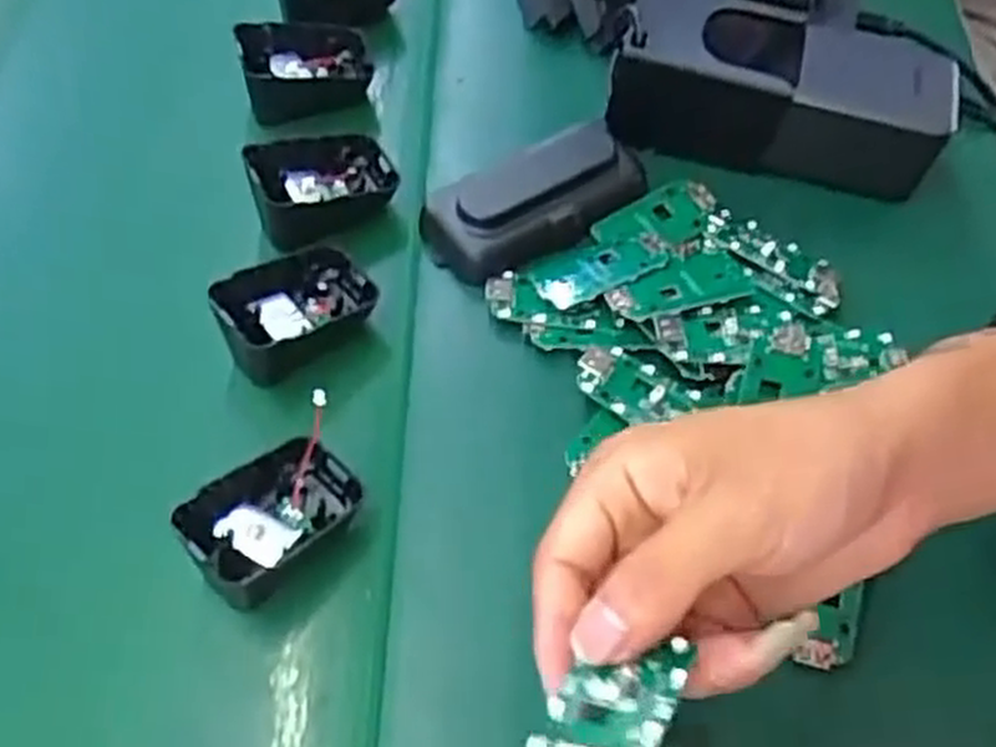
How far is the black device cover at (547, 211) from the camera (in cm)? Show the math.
Opposite edges: (430, 252), (635, 155)
Real size ~ 10.6 cm
Apparent size = sqrt((635 - 430)**2 + (252 - 155)**2) = 227 px
Focal length ~ 950 px
Depth = focal length * real size / apparent size = 950 * 10.6 / 227 = 44.4 cm
